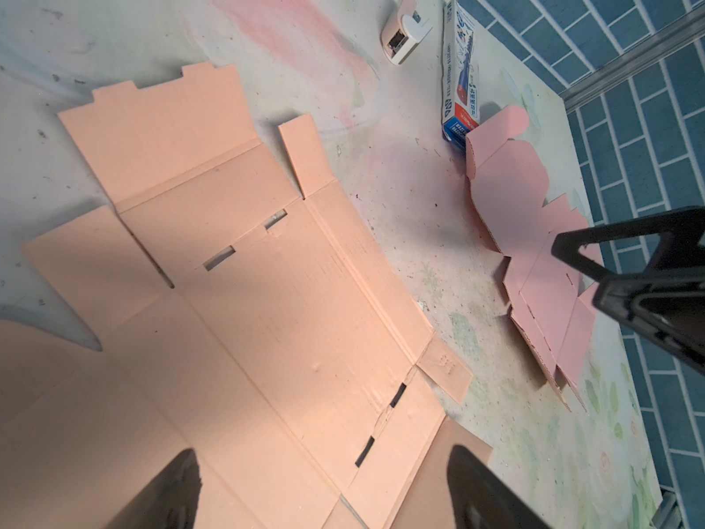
How far to the side of the end effector does the cardboard at (553, 316) lie? Answer in inches.

12.3 in right

Determine if the end effector, advanced 20 in along its pointing direction, would still be short of the cardboard at (553, 316).

no

